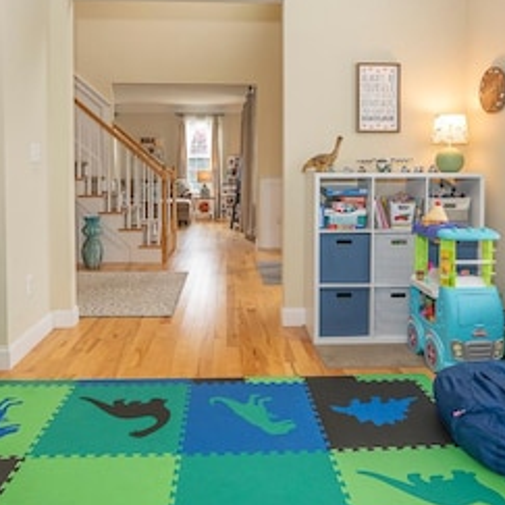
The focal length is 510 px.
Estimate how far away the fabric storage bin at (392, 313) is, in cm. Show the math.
Edges: (389, 286), (389, 340)
Actual size ≈ 36.1 cm
Apparent size = 340 − 286 = 54 px
Depth = focal length × actual size ÷ apparent size = 510 × 36.1 ÷ 54 = 340.9 cm
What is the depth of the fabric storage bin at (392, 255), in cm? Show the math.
Edges: (392, 232), (392, 285)
Actual size ≈ 36.0 cm
Apparent size = 285 − 232 = 53 px
Depth = focal length × actual size ÷ apparent size = 510 × 36.0 ÷ 53 = 346.4 cm
